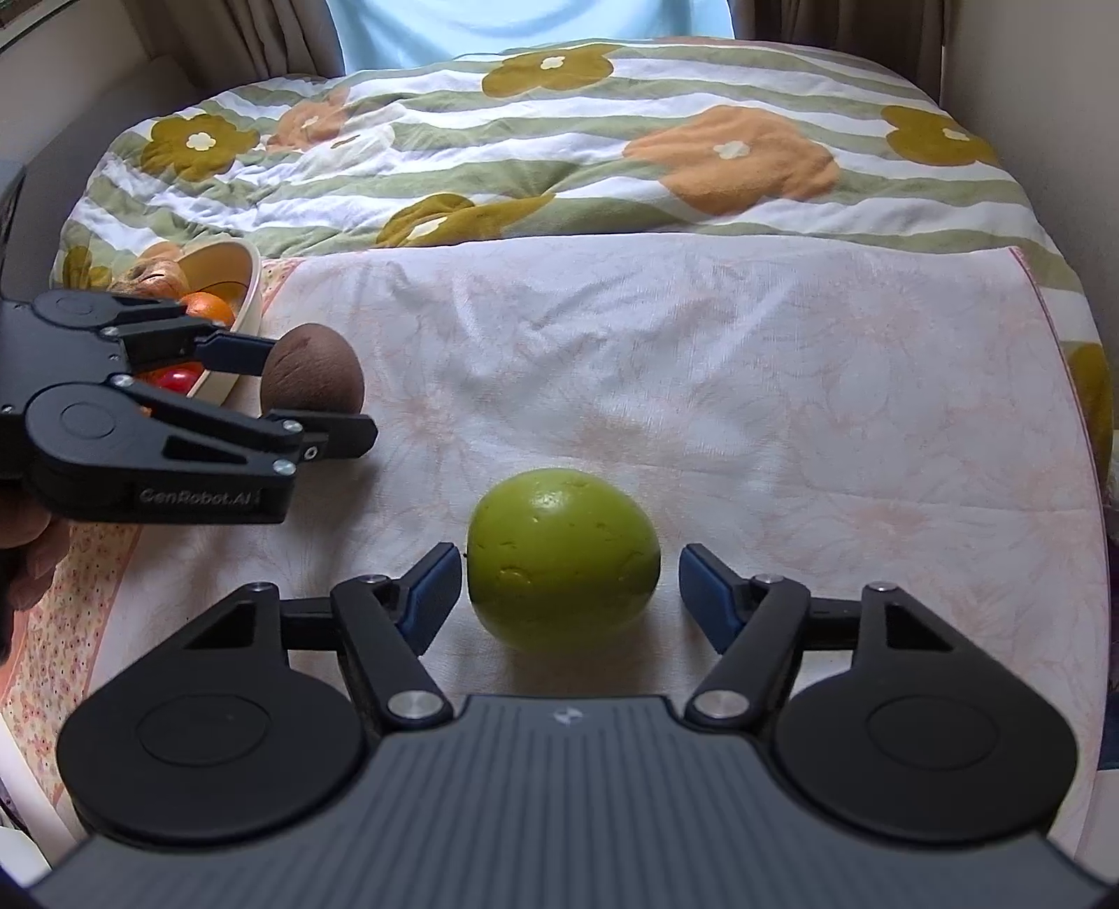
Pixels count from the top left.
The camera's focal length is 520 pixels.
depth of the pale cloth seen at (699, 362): 20.7 cm
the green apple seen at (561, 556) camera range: 11.6 cm
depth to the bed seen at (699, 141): 61.8 cm
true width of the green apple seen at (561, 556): 4.8 cm
